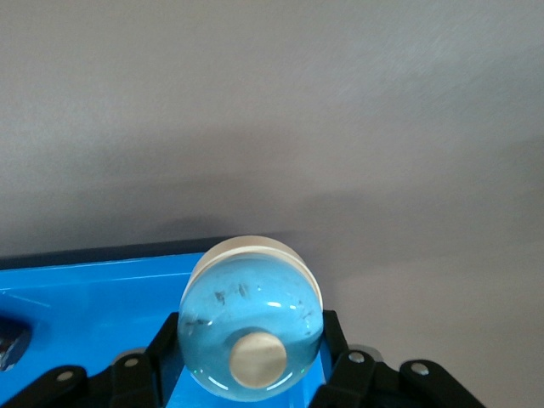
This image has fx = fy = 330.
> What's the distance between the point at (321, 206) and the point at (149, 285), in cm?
14.0 cm
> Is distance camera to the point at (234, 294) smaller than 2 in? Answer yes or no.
No
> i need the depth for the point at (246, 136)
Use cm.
21.9 cm
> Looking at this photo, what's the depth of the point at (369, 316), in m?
0.257 m
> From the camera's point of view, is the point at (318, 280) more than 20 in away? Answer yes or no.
No
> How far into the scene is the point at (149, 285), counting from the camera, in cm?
24.4 cm
